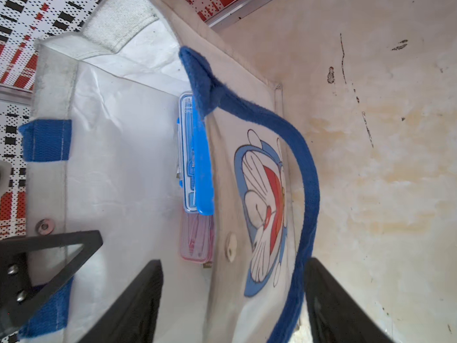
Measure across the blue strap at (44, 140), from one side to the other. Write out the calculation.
Real size ≈ 3.7 cm
Edge pixels: (44, 119), (44, 161)
Size in pixels = 161 - 119 = 42 px
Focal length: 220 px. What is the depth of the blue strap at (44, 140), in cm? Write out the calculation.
Depth = focal length × real size / size in pixels = 220 × 3.7 / 42 = 19.4 cm
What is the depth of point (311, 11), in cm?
32.0
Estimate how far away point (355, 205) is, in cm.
26.3
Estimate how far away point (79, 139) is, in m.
0.225
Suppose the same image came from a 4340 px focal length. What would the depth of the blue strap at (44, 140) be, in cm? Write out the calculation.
Depth = focal length × real size / size in pixels = 4340 × 3.7 / 42 = 382.3 cm
